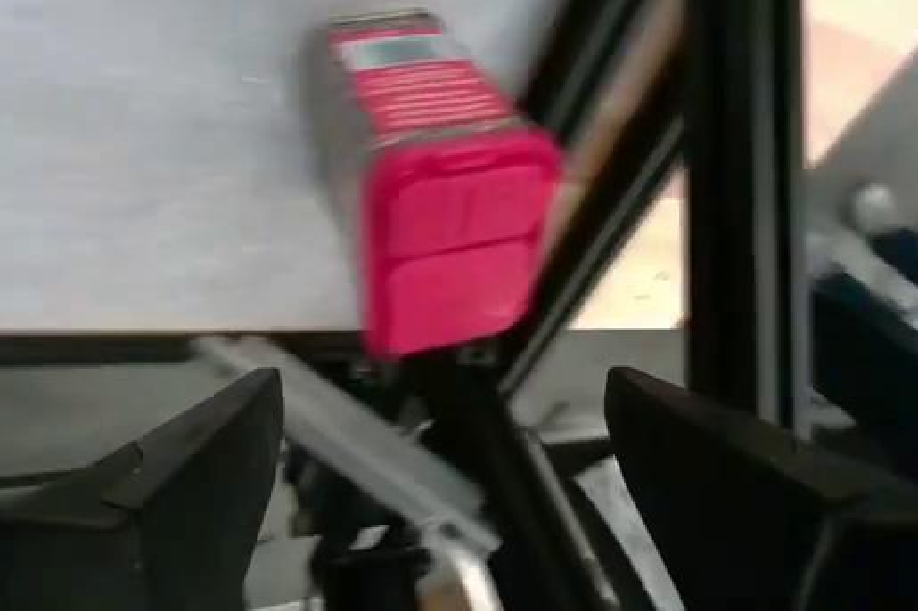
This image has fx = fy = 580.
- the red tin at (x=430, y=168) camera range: 133 millimeters
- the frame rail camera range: 151 millimeters
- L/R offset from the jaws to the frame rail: right: 81 millimeters
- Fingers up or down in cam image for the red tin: up
